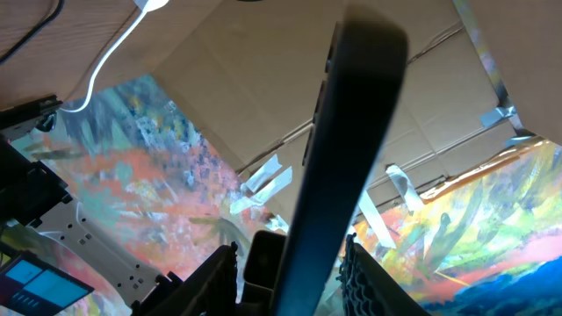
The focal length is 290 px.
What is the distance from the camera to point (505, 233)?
1.00 m

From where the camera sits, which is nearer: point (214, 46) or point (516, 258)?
point (214, 46)

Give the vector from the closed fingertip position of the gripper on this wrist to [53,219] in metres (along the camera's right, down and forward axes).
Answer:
(-0.330, 0.054, 0.314)

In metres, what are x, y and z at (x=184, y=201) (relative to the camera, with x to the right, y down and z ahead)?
(-0.403, 0.178, 1.184)

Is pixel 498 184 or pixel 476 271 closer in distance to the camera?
pixel 498 184

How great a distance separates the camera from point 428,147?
908 mm

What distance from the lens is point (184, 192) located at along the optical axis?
116.0 cm

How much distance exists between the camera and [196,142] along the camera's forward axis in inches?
40.93

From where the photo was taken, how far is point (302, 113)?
0.92 metres

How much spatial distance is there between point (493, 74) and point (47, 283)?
180.3 centimetres

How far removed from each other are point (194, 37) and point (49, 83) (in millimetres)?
458

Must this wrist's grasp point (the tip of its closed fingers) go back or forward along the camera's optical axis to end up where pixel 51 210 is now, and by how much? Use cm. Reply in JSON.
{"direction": "forward", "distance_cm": 31.6}

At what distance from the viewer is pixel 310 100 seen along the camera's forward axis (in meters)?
0.89

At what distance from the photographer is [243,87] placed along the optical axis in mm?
900

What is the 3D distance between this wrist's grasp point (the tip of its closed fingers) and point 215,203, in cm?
111.0

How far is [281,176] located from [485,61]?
69.7 cm

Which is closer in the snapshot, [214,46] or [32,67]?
[32,67]

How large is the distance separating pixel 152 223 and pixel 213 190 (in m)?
0.37

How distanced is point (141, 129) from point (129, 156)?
145mm

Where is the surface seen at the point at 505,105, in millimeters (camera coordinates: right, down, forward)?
(639, -151, 807)

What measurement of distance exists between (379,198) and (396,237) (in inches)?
7.67

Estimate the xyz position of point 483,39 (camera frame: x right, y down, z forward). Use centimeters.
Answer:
(51.6, -30.3, 72.3)

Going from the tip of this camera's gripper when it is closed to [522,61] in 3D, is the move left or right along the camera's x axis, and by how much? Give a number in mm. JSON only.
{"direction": "right", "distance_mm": 495}

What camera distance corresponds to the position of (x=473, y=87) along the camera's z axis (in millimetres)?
803

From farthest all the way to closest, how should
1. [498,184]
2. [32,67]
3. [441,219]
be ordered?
[441,219]
[498,184]
[32,67]

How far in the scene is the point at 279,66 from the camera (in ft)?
2.80

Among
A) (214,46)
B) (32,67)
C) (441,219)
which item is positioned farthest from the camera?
(441,219)
